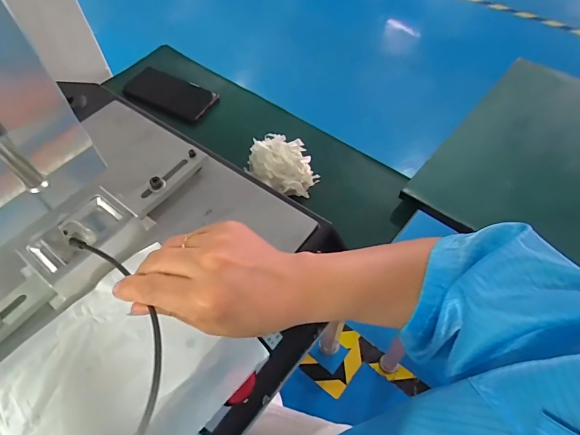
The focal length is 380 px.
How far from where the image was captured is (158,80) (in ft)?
2.239

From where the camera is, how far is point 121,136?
0.498 m

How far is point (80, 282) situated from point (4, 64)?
0.709 ft

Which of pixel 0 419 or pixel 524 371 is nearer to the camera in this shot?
pixel 524 371

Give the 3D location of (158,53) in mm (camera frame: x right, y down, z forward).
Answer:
(-248, -308, 724)

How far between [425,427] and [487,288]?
0.327 ft

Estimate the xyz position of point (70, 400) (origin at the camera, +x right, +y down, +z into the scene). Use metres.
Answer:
(-0.189, 0.158, 0.331)

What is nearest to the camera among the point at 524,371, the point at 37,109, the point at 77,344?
the point at 524,371

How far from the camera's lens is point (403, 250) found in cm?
31.8

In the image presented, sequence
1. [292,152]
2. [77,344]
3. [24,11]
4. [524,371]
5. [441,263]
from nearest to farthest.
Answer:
[524,371] < [441,263] < [77,344] < [292,152] < [24,11]

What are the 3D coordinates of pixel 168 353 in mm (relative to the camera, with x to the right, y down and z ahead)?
(-109, 122, 343)

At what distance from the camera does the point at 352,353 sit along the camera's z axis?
105.3 centimetres

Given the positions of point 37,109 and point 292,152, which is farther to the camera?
point 292,152

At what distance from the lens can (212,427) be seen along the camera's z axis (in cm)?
37.0

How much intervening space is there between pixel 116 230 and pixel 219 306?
19.8 cm

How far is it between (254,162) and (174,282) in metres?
0.279

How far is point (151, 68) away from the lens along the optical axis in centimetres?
69.4

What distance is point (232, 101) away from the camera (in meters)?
0.658

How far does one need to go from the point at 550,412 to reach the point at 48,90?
351 millimetres

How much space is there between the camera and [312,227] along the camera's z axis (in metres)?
0.424

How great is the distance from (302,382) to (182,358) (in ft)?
2.506

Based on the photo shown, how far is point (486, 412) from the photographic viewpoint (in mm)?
222
